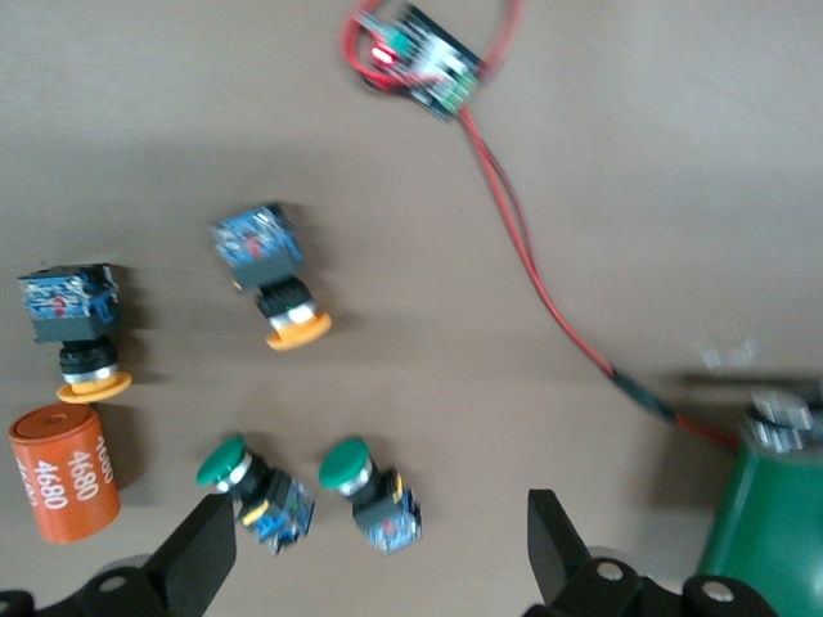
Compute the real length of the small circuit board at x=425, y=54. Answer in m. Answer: 0.049 m.
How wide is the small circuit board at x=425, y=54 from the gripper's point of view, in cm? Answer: It's about 3.3 cm across.
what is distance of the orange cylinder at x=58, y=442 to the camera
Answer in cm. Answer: I'd estimate 29.9 cm.
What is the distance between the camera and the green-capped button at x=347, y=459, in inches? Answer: Roughly 12.9 in from the viewpoint.
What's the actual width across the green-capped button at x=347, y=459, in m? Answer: About 0.038 m, judging by the image.
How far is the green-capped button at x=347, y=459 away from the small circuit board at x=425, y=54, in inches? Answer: 9.7 in
